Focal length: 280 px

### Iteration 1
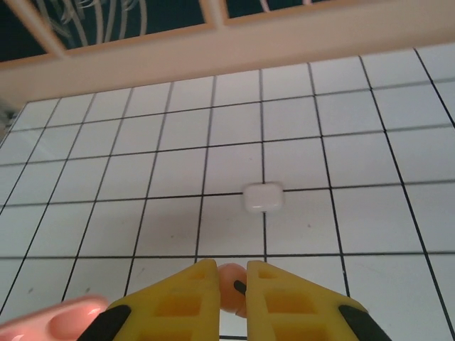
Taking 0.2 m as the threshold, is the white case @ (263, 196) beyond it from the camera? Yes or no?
Yes
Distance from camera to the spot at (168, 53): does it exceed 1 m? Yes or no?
No
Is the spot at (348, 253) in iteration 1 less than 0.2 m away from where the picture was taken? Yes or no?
No

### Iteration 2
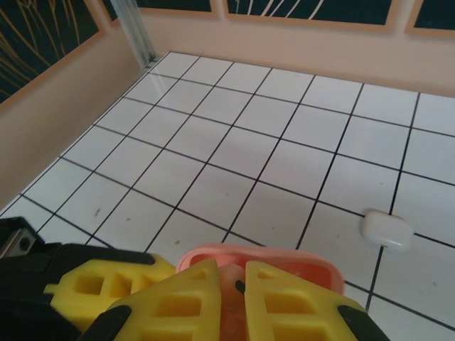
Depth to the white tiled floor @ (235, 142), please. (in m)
0.524 m
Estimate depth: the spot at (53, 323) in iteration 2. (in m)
0.104 m
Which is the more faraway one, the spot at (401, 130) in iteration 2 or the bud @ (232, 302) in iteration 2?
The spot at (401, 130) in iteration 2
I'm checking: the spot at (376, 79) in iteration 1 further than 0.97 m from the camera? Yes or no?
No
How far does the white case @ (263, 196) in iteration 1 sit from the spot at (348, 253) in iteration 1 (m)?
0.136 m
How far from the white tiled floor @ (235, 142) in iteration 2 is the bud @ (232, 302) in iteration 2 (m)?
0.451 m
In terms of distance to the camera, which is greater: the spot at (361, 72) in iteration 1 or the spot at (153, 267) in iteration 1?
The spot at (361, 72) in iteration 1
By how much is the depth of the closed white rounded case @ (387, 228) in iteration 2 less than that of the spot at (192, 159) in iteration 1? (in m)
0.138 m
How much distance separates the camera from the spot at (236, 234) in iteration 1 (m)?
0.411 m
